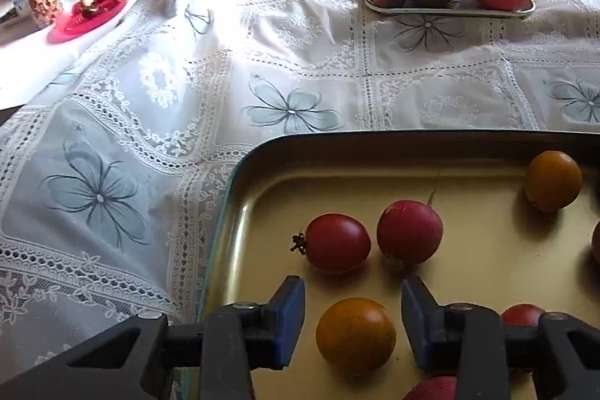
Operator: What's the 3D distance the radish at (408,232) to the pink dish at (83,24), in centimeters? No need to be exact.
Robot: about 86 cm
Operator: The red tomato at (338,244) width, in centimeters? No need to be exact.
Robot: about 4 cm
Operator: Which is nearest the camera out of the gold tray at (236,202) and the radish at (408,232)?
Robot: the radish
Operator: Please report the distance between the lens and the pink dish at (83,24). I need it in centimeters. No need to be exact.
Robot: about 73 cm
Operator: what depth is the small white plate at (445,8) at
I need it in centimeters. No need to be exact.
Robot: about 44 cm
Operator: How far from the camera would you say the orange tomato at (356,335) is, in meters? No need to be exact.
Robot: about 0.19 m
